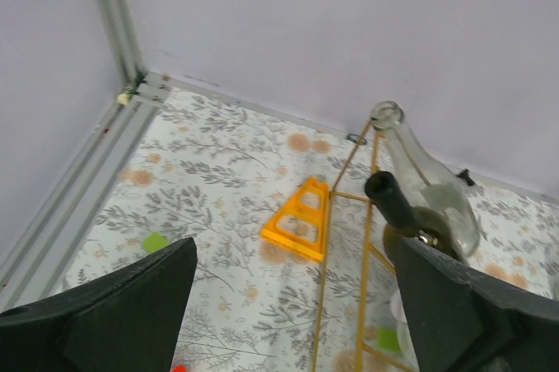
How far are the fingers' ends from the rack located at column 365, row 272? 195mm
